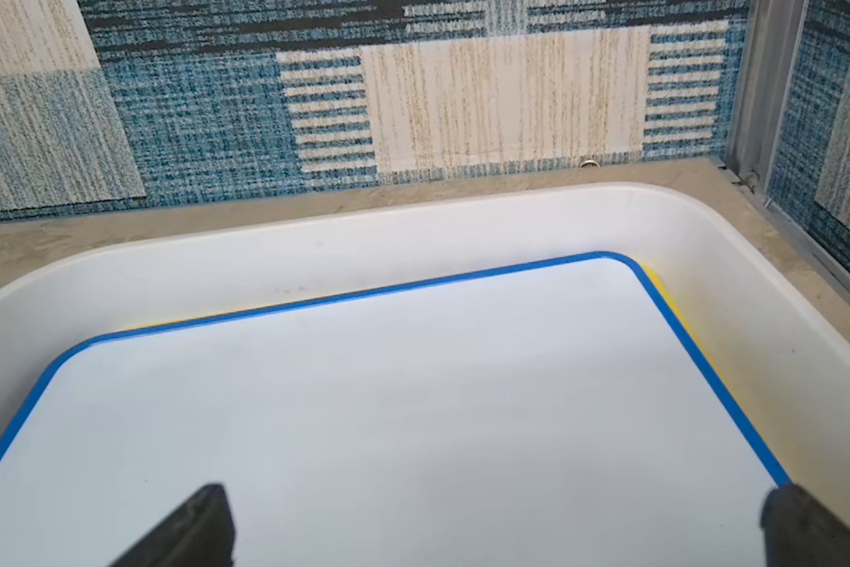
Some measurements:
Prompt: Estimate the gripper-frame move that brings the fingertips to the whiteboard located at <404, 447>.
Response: Left 0.042 metres / down 0.098 metres / forward 0.102 metres.

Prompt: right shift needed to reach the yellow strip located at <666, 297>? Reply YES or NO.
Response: YES.

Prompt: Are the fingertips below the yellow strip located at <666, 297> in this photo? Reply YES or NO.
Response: YES.

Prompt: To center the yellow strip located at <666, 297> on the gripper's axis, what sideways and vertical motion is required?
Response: Right 0.093 metres / down 0.092 metres.

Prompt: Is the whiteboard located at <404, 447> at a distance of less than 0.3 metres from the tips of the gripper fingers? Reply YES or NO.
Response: YES.

